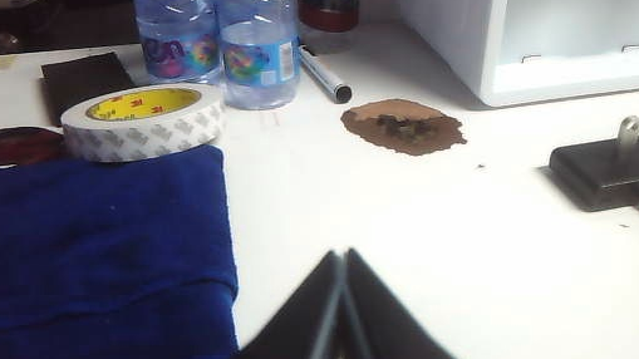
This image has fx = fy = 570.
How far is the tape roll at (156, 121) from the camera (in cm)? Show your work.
Physical size: about 11.1 cm
Edge pixels: (66, 138), (223, 107)
Size in the image = sqrt((223 - 66)^2 + (138 - 107)^2) = 160 px
Distance = focal length * physical size / size in the image = 570 * 11.1 / 160 = 39.5 cm
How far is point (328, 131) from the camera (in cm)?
44.1
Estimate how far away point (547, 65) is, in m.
0.515
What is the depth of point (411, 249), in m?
0.325
